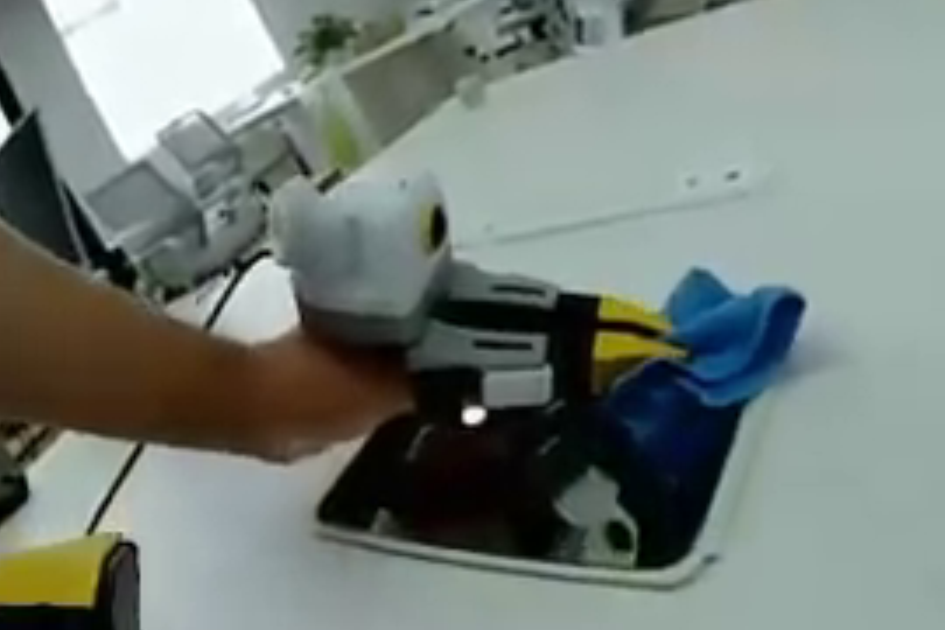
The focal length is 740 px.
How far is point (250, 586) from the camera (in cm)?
34.3
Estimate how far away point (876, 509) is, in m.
0.229
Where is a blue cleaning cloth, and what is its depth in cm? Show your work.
Position in the image: (736, 334)
Edges: (649, 458), (751, 290)
Size in the image = sqrt((751 - 649)**2 + (458 - 290)**2) = 197 px
Real size ~ 8.8 cm
Depth = focal length * real size / size in the image = 740 * 8.8 / 197 = 33.1 cm
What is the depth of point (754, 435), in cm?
29.3
